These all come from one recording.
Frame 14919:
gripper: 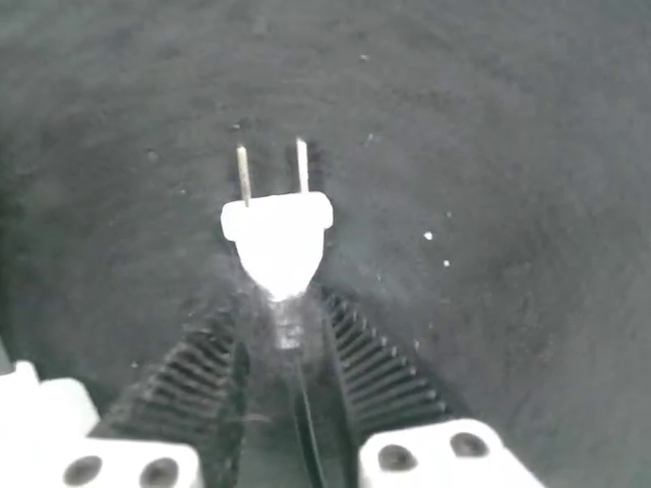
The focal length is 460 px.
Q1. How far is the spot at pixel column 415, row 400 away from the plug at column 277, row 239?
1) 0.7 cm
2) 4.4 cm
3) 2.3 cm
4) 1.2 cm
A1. 2)

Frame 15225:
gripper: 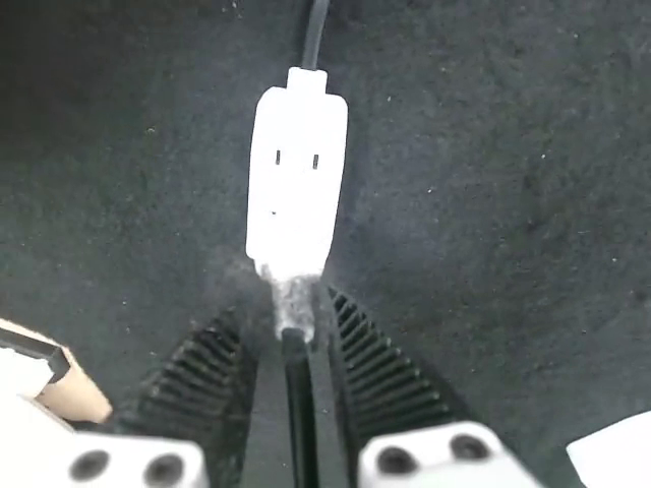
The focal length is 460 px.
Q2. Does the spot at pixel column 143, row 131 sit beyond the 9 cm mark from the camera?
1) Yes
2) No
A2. 1)

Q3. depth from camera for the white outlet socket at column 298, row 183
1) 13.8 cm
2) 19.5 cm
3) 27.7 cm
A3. 1)

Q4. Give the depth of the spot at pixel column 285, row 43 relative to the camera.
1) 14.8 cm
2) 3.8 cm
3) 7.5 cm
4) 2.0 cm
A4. 1)

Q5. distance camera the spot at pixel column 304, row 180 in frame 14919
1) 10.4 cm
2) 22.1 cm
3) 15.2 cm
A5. 1)

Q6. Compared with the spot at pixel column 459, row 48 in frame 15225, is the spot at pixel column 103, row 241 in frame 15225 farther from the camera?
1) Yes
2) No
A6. 1)

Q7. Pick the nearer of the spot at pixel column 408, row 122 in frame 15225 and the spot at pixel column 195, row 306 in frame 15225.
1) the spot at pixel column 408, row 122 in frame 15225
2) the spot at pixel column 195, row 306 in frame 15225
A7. 1)

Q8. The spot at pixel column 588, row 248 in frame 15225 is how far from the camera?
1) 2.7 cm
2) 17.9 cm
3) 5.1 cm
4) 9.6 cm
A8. 2)

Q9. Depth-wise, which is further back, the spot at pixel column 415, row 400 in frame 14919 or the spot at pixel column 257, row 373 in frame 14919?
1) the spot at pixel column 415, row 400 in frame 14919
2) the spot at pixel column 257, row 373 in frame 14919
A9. 2)

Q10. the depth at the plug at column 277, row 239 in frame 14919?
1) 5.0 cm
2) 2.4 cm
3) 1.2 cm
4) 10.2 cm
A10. 4)

